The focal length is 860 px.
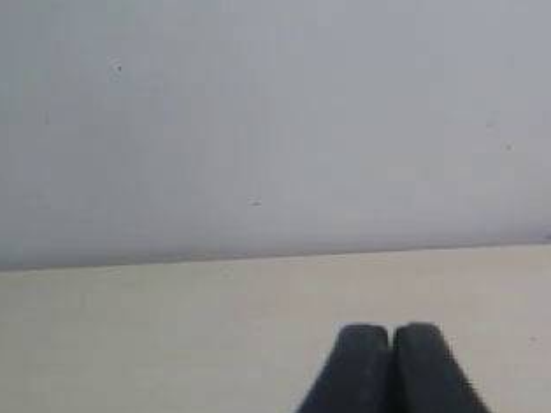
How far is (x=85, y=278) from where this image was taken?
732 millimetres

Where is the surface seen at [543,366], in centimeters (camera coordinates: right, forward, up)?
(16.9, 54.2, -10.2)

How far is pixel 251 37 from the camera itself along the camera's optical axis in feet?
2.211

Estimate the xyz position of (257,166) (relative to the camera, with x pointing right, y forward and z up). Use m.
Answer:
(-0.015, 0.720, 0.033)

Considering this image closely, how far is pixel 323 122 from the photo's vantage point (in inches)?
27.46

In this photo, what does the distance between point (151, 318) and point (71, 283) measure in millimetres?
100

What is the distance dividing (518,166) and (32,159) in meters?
0.398

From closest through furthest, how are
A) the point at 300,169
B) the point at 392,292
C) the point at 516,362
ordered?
the point at 516,362 → the point at 392,292 → the point at 300,169

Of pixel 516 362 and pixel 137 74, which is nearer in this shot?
pixel 516 362

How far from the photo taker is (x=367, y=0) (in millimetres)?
651

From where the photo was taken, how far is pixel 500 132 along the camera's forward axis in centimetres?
68.5

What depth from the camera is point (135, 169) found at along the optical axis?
733mm

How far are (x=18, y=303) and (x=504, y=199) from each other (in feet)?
1.291

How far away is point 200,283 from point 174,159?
105 mm

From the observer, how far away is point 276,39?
0.672 meters

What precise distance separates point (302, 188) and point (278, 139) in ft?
0.156

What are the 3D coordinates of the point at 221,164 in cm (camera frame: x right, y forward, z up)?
(-4.4, 72.3, 3.5)

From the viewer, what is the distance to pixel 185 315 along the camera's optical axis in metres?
0.655

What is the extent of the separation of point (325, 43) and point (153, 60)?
13.6 cm

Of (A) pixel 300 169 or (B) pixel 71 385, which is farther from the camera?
(A) pixel 300 169

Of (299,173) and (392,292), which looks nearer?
(392,292)

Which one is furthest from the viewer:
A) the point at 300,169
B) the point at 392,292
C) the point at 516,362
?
the point at 300,169

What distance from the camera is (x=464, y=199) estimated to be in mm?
714
